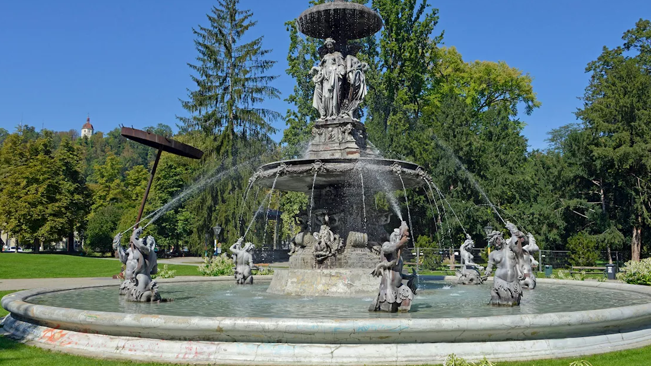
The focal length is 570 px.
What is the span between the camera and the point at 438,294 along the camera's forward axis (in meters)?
12.4

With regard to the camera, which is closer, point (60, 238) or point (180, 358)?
point (180, 358)

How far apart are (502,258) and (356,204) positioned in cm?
480

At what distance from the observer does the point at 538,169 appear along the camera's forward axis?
129ft

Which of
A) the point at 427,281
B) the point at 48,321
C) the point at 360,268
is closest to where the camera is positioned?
the point at 48,321

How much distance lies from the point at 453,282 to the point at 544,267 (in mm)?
12827

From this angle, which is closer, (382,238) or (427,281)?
(382,238)

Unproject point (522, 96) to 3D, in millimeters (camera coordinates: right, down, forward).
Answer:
(16801, -7344, 47656)

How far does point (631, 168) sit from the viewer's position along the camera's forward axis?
1303 inches

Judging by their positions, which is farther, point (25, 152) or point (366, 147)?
point (25, 152)

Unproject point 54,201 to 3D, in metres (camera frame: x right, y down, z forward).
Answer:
(-24.73, 1.72, 52.61)

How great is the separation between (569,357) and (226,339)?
418 cm

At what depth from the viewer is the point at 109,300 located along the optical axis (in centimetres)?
1094

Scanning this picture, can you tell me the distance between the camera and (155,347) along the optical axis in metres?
6.96

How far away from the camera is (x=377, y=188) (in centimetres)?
1396

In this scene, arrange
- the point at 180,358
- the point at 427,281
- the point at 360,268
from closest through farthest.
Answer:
1. the point at 180,358
2. the point at 360,268
3. the point at 427,281

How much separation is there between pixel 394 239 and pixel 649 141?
28.8 meters

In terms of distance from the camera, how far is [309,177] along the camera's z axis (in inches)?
497

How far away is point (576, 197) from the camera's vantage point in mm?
37535

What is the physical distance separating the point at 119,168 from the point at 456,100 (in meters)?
54.1

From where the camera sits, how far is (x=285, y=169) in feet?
40.2

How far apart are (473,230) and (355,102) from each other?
25057 millimetres

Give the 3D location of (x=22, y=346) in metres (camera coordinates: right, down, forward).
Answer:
(-4.21, 2.27, 8.06)
